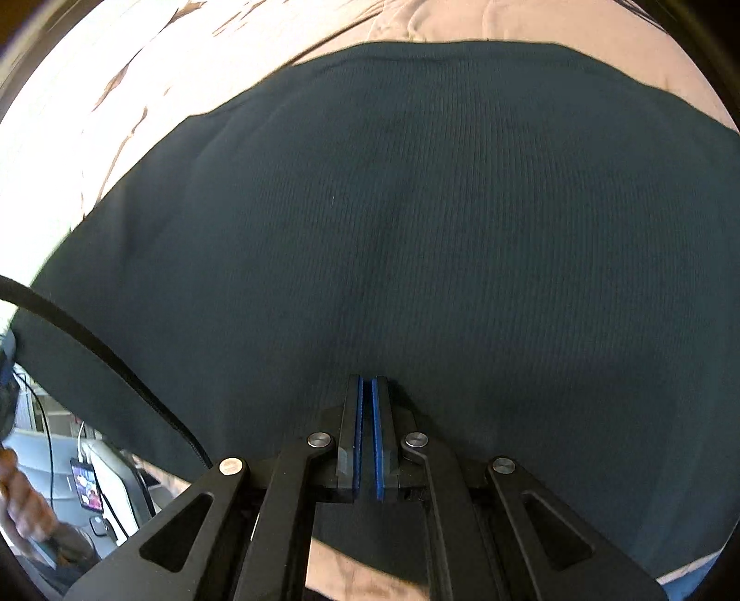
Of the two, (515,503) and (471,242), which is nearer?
(515,503)

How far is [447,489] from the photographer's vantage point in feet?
0.221

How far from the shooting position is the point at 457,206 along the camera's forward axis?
12.1 cm

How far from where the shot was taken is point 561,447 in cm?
11.0

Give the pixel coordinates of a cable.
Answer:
(92, 341)

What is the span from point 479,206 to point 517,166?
3.0cm

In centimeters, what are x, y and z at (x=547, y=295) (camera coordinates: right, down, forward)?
(7.4, -0.8, 10.6)

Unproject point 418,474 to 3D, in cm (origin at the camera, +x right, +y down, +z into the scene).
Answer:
(1.5, 4.9, 8.1)

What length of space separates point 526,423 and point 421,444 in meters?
0.066

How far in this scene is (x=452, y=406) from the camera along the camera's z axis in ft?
0.428

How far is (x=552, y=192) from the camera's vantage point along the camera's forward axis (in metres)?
0.106

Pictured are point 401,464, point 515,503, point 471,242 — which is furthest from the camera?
point 471,242

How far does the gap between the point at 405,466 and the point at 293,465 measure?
0.035 m

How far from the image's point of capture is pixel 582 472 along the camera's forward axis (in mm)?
102

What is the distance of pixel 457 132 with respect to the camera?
0.123 metres

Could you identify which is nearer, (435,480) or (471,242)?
(435,480)

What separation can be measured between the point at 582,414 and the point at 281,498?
0.132 m

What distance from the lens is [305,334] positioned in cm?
15.8
